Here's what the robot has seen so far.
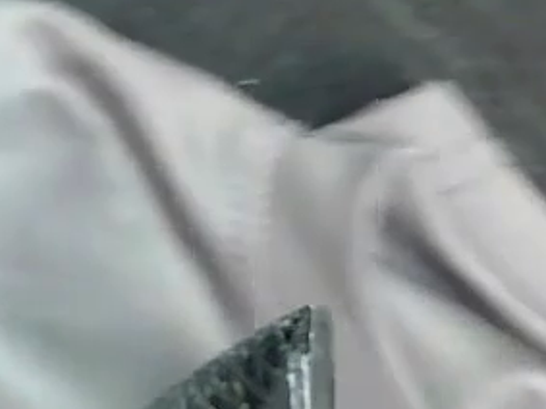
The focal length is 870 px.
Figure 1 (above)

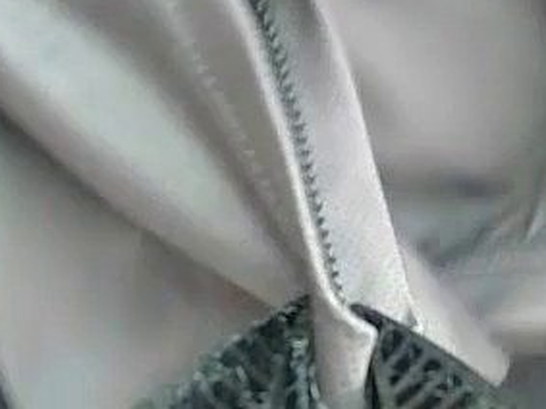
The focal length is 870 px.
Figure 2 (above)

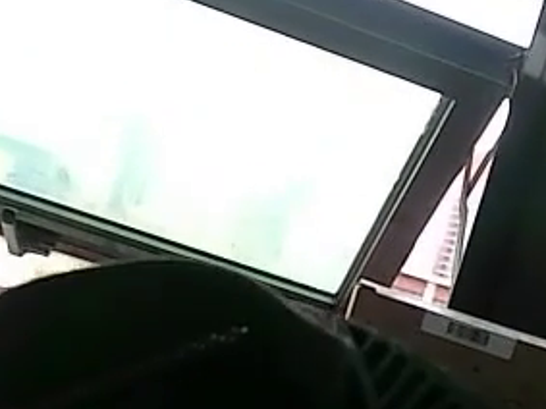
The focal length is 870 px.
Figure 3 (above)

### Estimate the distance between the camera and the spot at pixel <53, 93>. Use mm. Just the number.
783

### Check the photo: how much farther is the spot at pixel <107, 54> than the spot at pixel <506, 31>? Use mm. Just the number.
150

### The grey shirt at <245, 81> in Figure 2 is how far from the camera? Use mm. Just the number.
129

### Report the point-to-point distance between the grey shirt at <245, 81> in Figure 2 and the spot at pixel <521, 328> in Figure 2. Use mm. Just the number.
67

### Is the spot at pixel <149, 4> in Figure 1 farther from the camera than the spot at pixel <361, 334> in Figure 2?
Yes.

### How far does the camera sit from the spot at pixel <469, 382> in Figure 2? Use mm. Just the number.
100

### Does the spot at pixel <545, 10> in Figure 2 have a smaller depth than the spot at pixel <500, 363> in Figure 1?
No.

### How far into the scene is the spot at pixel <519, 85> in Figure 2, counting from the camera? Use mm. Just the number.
167

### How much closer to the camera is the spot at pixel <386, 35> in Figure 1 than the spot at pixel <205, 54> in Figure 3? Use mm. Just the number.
555

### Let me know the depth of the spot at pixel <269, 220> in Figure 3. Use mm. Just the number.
812

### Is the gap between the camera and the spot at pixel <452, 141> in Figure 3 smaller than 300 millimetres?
No.

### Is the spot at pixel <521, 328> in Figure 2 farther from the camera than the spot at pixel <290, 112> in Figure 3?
No.

